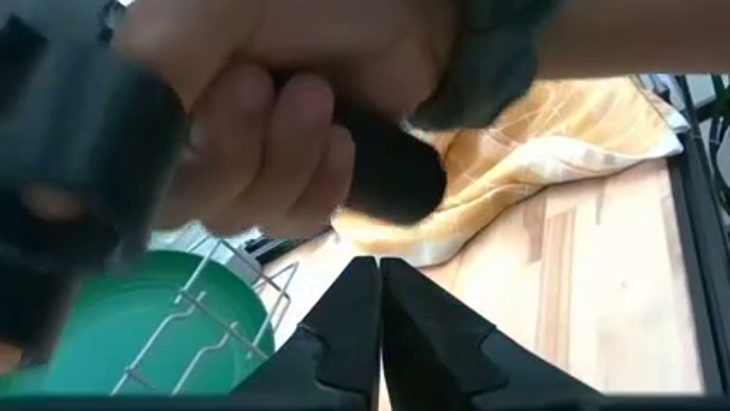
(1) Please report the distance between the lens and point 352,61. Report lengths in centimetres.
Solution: 15.8 cm
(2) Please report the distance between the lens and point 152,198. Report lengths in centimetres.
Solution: 11.3 cm
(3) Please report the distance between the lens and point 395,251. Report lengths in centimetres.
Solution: 56.2 cm
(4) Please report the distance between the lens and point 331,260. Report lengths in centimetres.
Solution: 71.9 cm
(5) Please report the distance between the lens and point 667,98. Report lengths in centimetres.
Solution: 44.1 cm
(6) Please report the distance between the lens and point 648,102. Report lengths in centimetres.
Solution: 44.0 cm
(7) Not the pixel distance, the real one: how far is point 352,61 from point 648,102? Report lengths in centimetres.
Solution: 36.1 cm
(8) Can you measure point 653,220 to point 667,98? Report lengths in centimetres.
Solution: 11.9 cm
